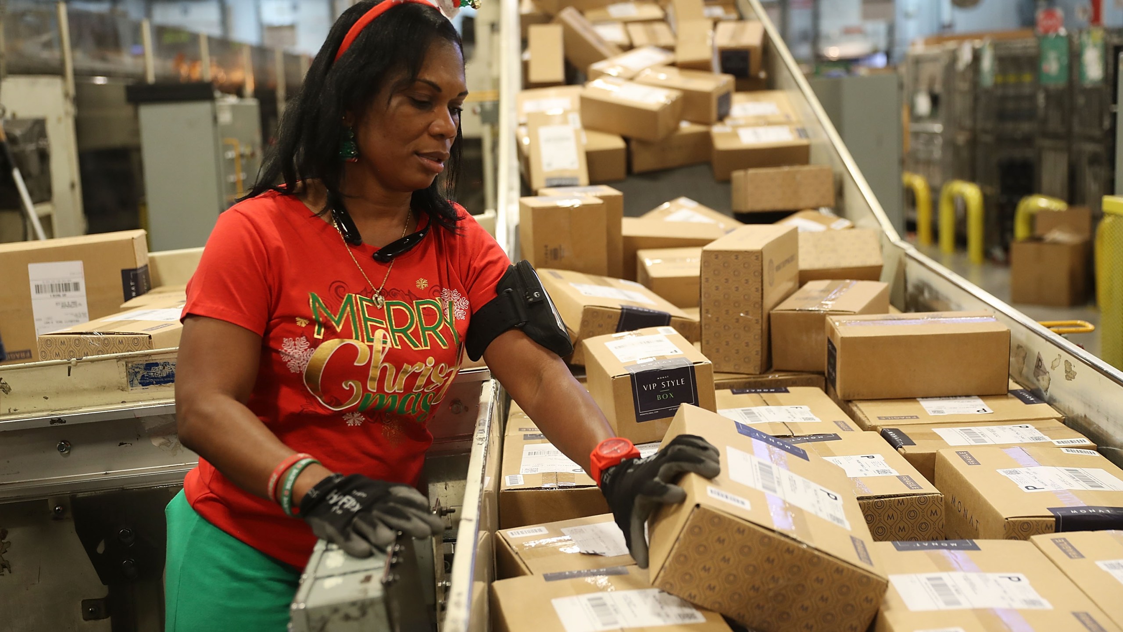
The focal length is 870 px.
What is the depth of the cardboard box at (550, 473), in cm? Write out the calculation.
Edges: (514, 403), (514, 527)
True size ≈ 27.1 cm
Size in pixels = 527 - 403 = 124 px
Depth = focal length × true size / size in pixels = 870 × 27.1 / 124 = 190.1 cm
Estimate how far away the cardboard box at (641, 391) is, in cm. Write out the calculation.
Edges: (586, 385), (714, 385)
True size ≈ 31.3 cm
Size in pixels = 714 - 586 = 128 px
Depth = focal length × true size / size in pixels = 870 × 31.3 / 128 = 212.7 cm
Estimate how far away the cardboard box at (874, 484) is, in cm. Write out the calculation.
Edges: (782, 438), (943, 538)
True size ≈ 40.0 cm
Size in pixels = √((943 - 782)² + (538 - 438)²) = 190 px
Depth = focal length × true size / size in pixels = 870 × 40.0 / 190 = 183.2 cm
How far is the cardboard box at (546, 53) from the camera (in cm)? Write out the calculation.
Edges: (545, 24), (546, 83)
True size ≈ 34.6 cm
Size in pixels = √((546 - 545)² + (83 - 24)²) = 59 px
Depth = focal length × true size / size in pixels = 870 × 34.6 / 59 = 510.2 cm
